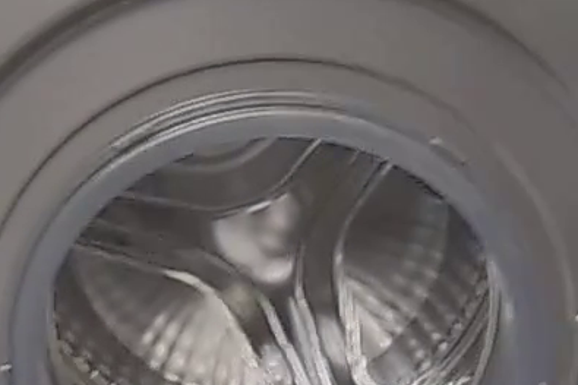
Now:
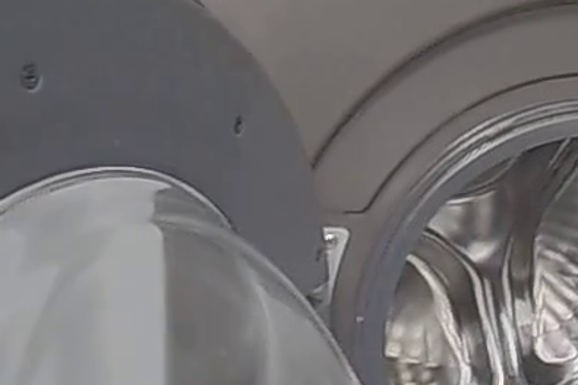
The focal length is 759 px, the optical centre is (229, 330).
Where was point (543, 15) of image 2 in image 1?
out of view
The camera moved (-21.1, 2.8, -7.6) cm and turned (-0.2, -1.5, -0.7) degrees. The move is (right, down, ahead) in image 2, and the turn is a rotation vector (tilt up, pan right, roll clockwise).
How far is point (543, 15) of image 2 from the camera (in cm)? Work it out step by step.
Same point in image 1: out of view, so can't triangulate
Estimated depth ~ 43.6 cm
